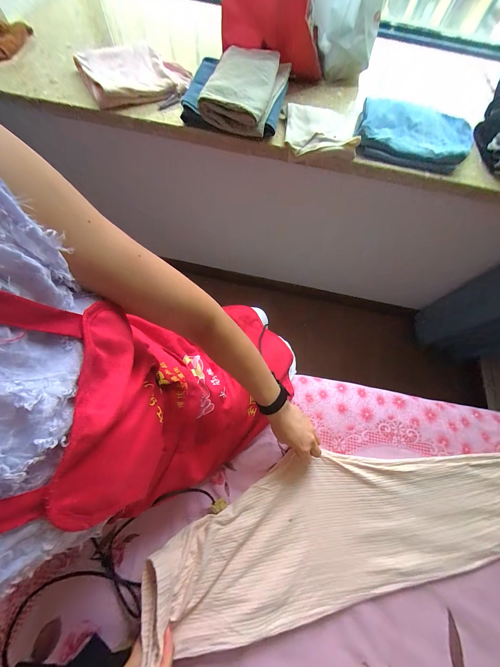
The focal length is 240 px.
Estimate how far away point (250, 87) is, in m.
0.521
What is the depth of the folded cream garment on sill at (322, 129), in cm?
59.8
